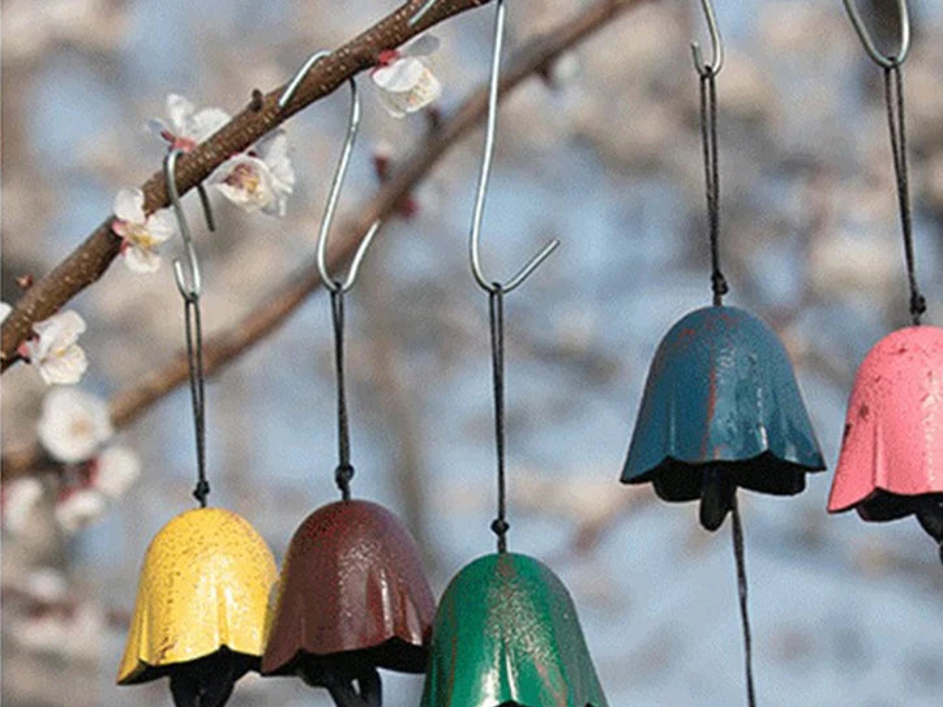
Could you tell me how far apart the yellow bell near (201,609) and the metal s-hook near (335,183) really are in mm?
114 mm
Could you tell me how far apart the cast iron bell near (351,605) and the green bell near (509,654) really are in mm?
42 mm
Could you tell me how far apart the spot at pixel (928,442) and the spot at pixel (407,645) really are in mm?
140 mm
Could you tell me how far apart the pink bell near (928,436) and the spot at pixel (912,454) really are in mm?
6 mm
What distance is the pink bell near (928,436) from the camera at in mm?
708 mm
Guess how far the cast iron bell near (351,605) is from the lens. (Unit: mm)
705 mm
